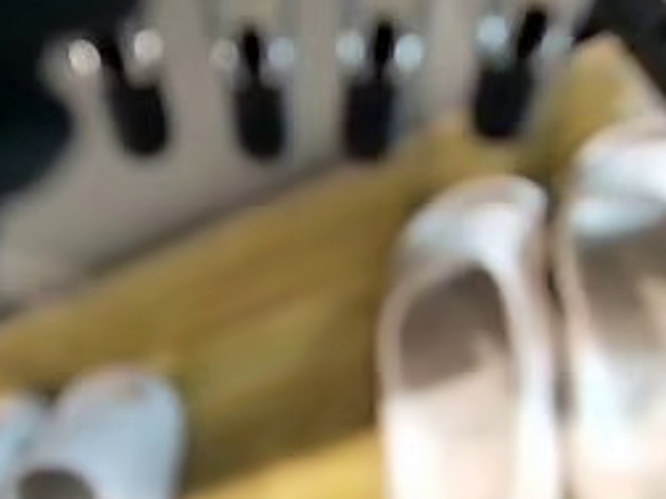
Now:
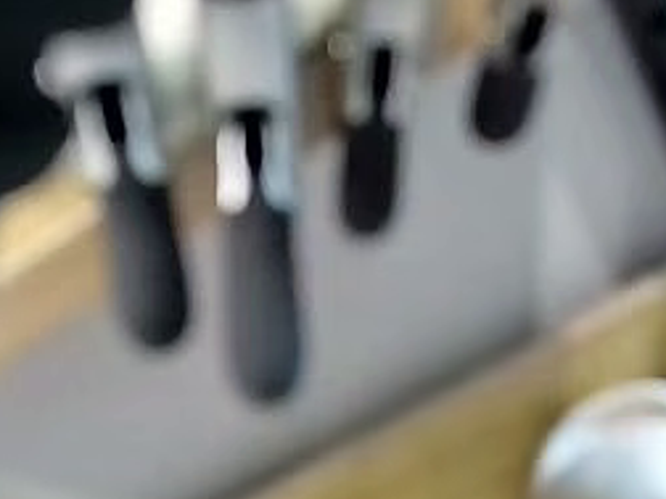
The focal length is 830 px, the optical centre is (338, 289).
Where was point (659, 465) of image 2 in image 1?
[481, 232]
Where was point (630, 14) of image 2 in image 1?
out of view
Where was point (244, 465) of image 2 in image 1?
[150, 229]
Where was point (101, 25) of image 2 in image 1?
on the gripper
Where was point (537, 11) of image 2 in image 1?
on the gripper
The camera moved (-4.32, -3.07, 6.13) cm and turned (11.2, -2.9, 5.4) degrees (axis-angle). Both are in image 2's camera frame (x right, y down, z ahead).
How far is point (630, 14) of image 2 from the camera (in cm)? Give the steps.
Match in image 1: out of view, so can't triangulate
Depth by eye ≈ 38.6 cm
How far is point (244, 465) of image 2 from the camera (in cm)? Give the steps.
Match in image 1: (150, 229)
Lens distortion: small
With the camera's turn undone = (150, 229) rotated by (-11.2, 2.9, -5.4) degrees = (195, 407)
Disparity in y = 407 - 465 = -58 px
Pixels from centre = 407 - 289 = 118 px
Depth = (focal length × move down - pixels from centre × move ahead) / disparity = (830 × (-3.07) - 118 × 6.13) / (-58) = (-2548.1 - 723.34) / (-58) = -3271.44 / (-58) = 56.4 cm
